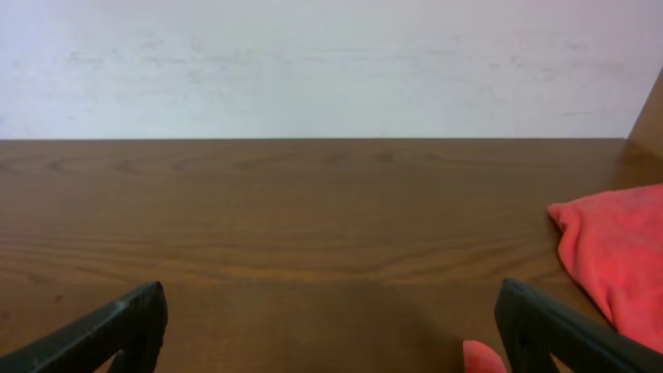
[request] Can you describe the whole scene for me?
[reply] A dark brown wooden surface with visible grain stretches across the view, with a plain whitish wall behind it. A piece of red cloth lies at the right edge, and a bit of something red shows at the bottom. Two black gripper fingers reach in from the lower left and lower right corners.
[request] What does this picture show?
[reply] It shows a mostly bare brown wooden surface in front of a pale wall, with some red cloth on the right and dark gripper fingers at the bottom corners.
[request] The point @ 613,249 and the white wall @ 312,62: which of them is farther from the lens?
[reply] the white wall
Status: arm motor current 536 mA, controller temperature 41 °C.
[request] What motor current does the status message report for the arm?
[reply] 536 mA
